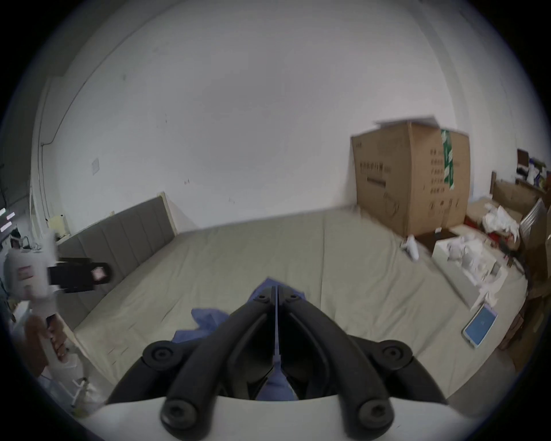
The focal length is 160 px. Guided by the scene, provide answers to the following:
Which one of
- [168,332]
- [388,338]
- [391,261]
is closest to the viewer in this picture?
[388,338]

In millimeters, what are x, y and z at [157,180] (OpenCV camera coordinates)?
(-1011, -348, 1132)

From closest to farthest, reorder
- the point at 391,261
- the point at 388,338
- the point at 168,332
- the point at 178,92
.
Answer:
the point at 388,338
the point at 168,332
the point at 391,261
the point at 178,92

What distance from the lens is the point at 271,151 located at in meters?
1.05

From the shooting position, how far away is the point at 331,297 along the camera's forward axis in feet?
1.35

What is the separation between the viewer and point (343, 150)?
101.8 cm

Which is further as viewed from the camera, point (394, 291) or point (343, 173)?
point (343, 173)

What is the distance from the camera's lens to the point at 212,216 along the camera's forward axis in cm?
122.1

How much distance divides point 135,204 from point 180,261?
1.05 meters

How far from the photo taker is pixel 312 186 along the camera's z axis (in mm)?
1118

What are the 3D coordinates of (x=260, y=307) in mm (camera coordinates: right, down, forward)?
(-9, 48, 83)

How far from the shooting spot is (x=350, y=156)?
1030 mm

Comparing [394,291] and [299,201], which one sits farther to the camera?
[299,201]

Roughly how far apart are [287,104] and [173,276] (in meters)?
1.21

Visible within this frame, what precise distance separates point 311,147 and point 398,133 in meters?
0.62

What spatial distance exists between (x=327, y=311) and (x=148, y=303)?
25.27 inches

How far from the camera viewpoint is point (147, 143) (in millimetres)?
1018

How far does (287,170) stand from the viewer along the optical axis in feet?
3.57

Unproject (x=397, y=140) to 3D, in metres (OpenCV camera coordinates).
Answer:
(0.520, -0.342, 0.515)

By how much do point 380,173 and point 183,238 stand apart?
135.9cm

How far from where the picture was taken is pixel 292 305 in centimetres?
8.2

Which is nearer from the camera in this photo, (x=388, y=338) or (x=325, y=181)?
(x=388, y=338)

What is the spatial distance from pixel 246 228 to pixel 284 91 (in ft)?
3.20
